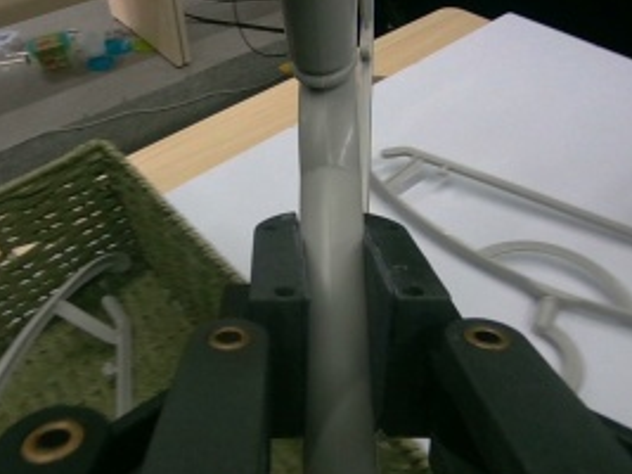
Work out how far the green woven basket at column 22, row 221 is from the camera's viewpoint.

32.3 cm.

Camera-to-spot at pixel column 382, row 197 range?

47.5 cm.

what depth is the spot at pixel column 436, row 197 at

47.8 cm.

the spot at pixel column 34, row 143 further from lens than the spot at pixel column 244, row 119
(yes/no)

Yes.

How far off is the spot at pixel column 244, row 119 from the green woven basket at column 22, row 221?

30.7 cm.

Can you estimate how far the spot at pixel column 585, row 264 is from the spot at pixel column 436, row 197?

13.2 cm.

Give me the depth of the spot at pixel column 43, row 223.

33.5 cm.

